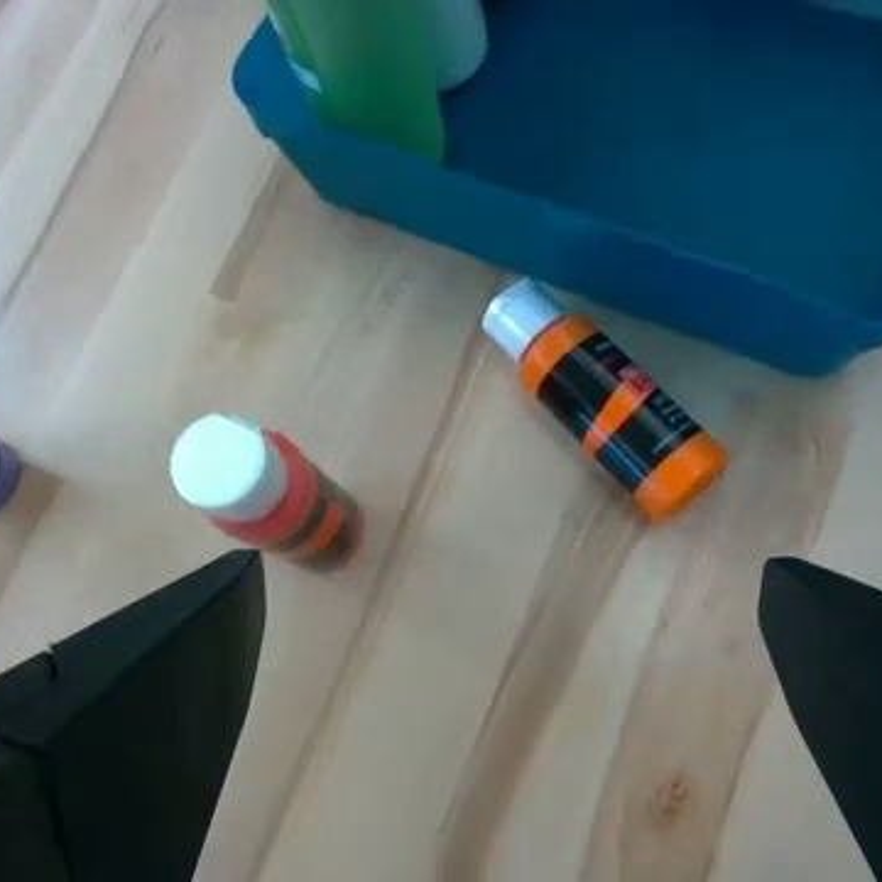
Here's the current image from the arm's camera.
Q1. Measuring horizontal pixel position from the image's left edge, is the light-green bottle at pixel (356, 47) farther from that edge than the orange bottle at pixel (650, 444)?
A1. No

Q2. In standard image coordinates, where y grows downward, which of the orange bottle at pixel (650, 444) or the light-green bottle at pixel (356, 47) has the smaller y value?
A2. The light-green bottle

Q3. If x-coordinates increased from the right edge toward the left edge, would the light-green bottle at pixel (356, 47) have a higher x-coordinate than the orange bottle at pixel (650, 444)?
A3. Yes

